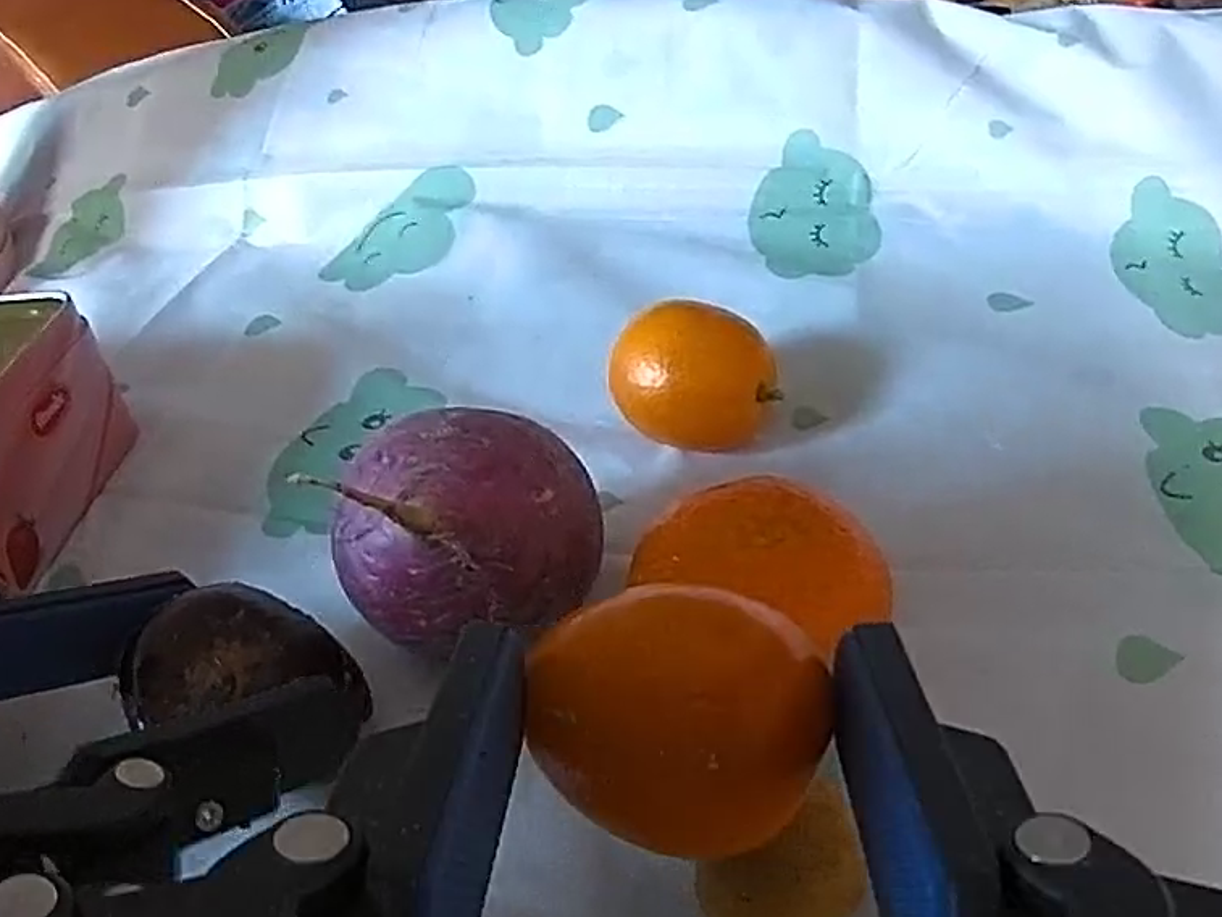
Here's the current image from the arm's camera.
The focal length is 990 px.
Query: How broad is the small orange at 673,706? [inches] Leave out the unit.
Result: 1.5
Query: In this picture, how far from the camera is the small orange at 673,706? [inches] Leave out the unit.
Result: 4.3
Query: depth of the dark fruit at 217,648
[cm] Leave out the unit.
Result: 15.9
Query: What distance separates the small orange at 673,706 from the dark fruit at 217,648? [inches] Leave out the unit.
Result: 3.7
